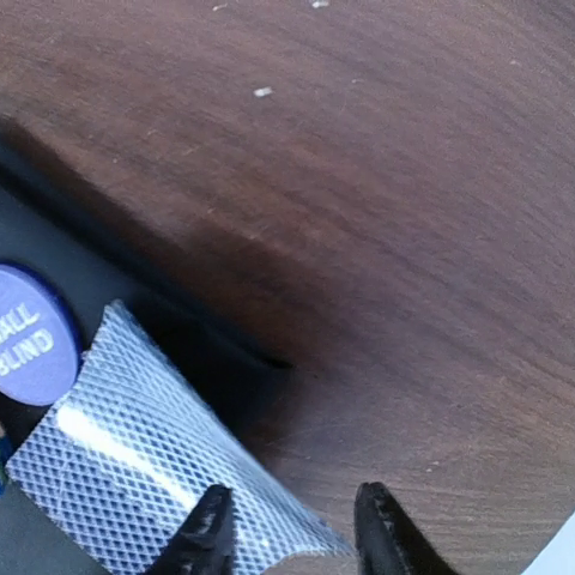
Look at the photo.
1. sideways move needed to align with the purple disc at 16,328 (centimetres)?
left 8.1 centimetres
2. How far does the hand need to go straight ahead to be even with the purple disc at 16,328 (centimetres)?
approx. 2.4 centimetres
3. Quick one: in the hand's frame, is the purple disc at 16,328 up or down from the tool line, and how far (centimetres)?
up 3.5 centimetres
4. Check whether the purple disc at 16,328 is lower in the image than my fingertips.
no
